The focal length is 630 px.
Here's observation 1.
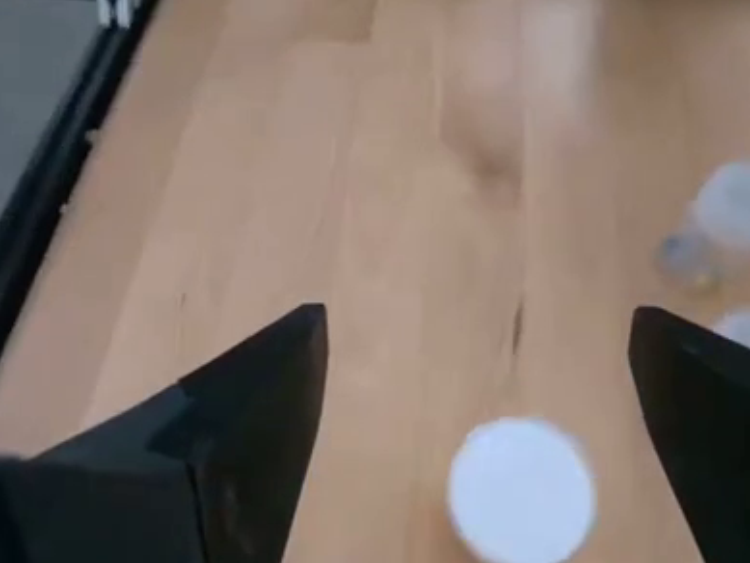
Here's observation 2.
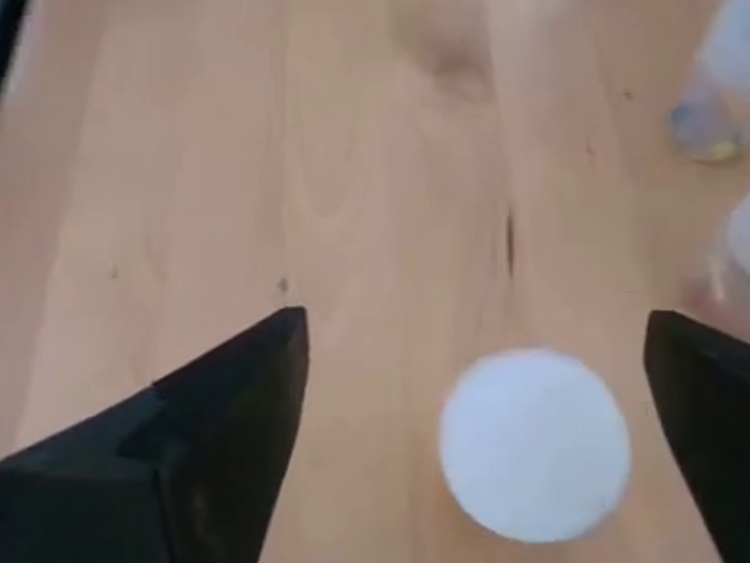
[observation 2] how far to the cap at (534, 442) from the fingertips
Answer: approx. 5.0 cm
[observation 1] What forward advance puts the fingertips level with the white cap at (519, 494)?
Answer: approx. 5.2 cm
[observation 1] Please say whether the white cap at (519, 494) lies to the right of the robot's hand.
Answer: yes
